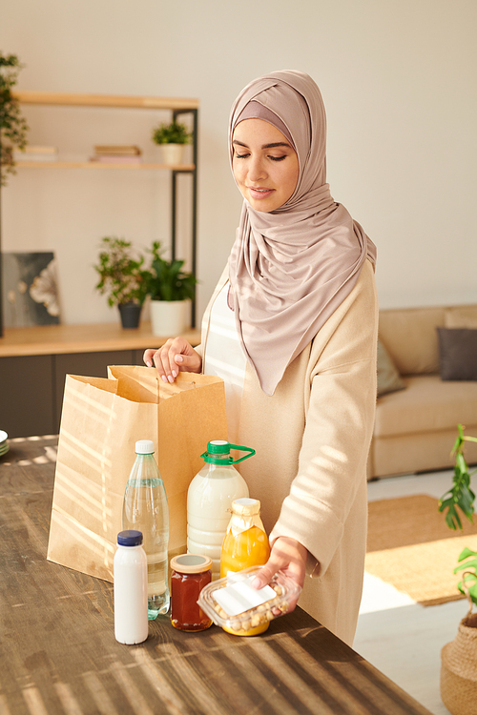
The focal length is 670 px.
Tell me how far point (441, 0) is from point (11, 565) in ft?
14.9

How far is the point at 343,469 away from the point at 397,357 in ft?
10.9

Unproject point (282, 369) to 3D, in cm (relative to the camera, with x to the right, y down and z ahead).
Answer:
(7, 2, 112)

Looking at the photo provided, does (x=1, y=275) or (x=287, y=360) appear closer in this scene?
(x=287, y=360)

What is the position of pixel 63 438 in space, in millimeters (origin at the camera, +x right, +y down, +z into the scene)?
(-269, 124, 1022)

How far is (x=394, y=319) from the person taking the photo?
4234 mm

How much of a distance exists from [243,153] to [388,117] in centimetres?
353

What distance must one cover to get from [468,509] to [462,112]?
10.1 ft

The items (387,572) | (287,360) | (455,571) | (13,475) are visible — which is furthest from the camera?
(387,572)

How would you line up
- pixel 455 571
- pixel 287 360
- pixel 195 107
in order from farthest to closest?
pixel 195 107 → pixel 455 571 → pixel 287 360

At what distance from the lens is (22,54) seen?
3457 millimetres

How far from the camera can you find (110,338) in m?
3.37

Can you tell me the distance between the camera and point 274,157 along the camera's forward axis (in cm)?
112

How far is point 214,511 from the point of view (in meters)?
0.93

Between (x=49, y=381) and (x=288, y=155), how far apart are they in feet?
7.77

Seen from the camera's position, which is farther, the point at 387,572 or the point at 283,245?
the point at 387,572

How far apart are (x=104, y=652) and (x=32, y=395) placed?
2545mm

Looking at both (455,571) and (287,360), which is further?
(455,571)

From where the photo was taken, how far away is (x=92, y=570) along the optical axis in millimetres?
1007

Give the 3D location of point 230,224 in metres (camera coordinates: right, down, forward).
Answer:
(-0.05, -0.81, 4.03)

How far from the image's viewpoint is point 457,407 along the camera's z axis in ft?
12.6

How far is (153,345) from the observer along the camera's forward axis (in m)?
3.44

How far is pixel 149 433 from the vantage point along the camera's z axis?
0.93 m
